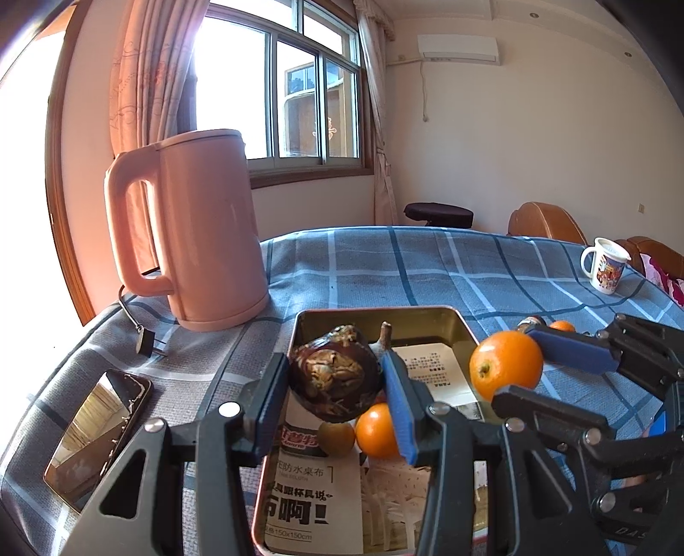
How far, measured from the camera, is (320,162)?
1724 mm

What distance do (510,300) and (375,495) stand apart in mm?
326

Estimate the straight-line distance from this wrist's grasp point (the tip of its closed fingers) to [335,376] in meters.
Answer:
0.027

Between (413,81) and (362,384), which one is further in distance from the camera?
(413,81)

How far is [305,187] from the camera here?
4.964 feet

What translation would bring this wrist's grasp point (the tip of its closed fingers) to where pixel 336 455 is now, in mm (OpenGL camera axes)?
(2, -72, -18)

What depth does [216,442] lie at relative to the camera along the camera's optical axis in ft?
0.196

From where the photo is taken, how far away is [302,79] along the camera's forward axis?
1.329 metres

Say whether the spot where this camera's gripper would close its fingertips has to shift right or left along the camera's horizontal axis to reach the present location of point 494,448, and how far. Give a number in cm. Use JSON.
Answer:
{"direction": "right", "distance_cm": 5.0}

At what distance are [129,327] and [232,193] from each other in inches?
8.22

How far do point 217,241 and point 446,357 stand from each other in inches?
10.57

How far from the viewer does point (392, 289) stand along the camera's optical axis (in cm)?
35.9

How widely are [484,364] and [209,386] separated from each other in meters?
0.209

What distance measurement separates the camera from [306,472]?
0.137 m

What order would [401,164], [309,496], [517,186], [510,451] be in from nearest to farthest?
[510,451]
[309,496]
[517,186]
[401,164]

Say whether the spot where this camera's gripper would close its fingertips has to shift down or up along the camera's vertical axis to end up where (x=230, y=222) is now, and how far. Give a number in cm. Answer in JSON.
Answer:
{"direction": "up", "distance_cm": 11.5}

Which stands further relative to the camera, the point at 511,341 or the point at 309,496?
the point at 309,496

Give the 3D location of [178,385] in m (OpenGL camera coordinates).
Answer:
(-0.145, -0.087, -0.202)

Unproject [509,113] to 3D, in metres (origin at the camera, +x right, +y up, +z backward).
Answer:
(1.610, 1.647, -1.566)

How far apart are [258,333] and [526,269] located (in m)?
0.466

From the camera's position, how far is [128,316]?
0.255 m

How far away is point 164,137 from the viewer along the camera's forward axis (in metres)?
0.614

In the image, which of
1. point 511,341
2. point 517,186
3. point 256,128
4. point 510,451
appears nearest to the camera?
point 510,451

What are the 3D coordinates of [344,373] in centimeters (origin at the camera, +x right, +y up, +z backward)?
(0.4, -3.3, -10.4)

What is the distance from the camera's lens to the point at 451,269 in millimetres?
388

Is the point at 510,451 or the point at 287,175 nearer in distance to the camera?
the point at 510,451

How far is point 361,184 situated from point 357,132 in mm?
497
